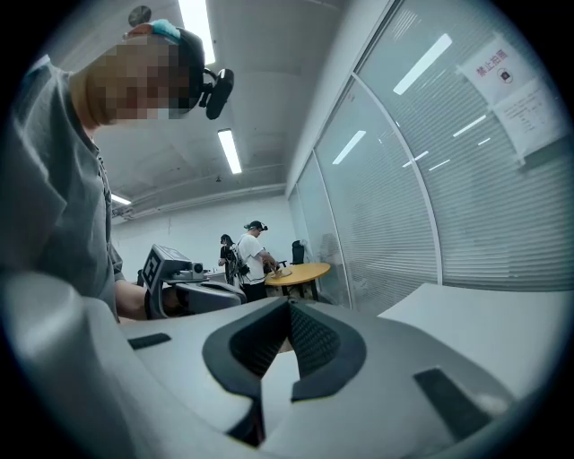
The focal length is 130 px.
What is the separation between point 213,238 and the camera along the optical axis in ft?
11.48

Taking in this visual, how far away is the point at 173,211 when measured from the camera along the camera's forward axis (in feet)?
11.31

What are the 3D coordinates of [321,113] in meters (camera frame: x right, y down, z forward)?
(0.392, -1.305, 1.269)

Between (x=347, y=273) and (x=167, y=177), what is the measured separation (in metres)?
4.92

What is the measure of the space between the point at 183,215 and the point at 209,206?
2.907 feet

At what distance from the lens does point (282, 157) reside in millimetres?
3363

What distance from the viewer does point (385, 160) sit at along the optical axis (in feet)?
2.51

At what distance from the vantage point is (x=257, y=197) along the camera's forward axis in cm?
388.4

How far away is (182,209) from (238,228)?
6.267 ft

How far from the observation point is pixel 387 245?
90.1 centimetres

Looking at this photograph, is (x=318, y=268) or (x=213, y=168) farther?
(x=213, y=168)

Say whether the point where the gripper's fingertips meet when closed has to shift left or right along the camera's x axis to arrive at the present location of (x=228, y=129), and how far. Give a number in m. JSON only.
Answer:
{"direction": "left", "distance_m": 0.827}

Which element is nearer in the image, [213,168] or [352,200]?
[352,200]

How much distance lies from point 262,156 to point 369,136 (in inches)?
120.30

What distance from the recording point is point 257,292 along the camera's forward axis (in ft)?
5.47

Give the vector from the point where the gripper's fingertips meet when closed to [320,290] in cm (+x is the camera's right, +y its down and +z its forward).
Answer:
(67.3, 123.0, 243.4)

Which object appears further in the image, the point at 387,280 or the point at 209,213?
the point at 209,213

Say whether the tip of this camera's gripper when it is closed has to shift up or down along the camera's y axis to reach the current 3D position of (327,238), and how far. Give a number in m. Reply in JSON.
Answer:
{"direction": "down", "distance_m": 0.124}

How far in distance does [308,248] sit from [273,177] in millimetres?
2356

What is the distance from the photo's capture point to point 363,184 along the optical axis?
3.384 feet

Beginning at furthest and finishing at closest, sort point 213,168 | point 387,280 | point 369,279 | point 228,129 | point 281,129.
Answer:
point 213,168 → point 281,129 → point 228,129 → point 369,279 → point 387,280

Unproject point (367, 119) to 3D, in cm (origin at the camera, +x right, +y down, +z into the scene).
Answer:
(60.4, -81.1, 77.9)

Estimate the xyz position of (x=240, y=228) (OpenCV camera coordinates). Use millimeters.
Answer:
(-1302, 48, 3654)

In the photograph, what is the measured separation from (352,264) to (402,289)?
64.4 centimetres

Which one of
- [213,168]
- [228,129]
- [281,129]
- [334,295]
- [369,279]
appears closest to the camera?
[369,279]

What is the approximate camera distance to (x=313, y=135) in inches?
62.85

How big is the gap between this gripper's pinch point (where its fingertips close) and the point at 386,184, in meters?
1.06
